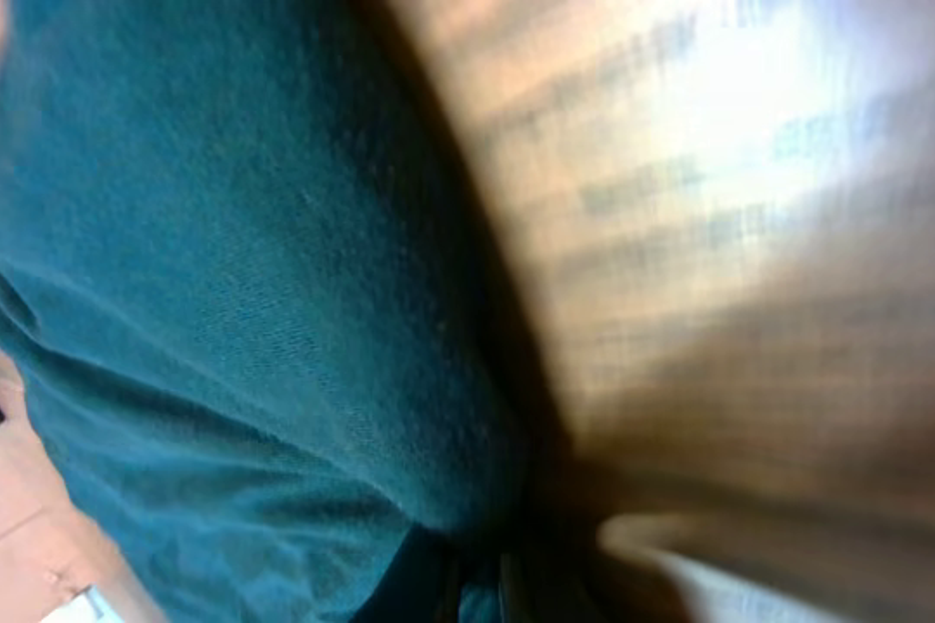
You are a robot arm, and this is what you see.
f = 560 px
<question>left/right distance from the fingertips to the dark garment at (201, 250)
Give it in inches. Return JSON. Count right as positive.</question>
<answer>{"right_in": -2}</answer>
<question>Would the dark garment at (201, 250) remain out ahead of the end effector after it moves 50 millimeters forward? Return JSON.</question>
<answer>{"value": false}</answer>
